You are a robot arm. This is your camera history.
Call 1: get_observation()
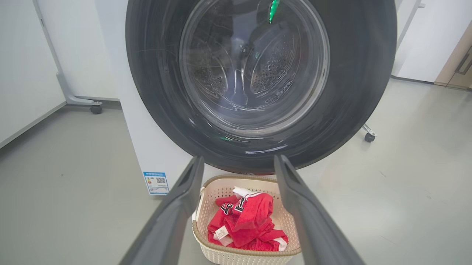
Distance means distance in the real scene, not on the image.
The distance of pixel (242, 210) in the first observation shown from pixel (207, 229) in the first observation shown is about 5.0 inches.
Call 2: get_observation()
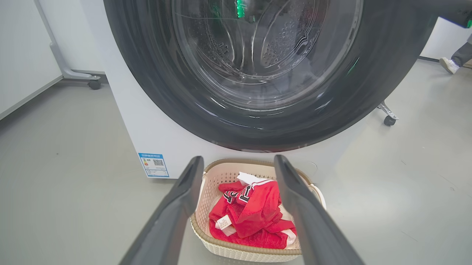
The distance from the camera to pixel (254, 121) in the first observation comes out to 17.7 inches.
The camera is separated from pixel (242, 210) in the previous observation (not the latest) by 16.8 inches.
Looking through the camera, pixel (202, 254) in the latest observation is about 16.6 inches away.
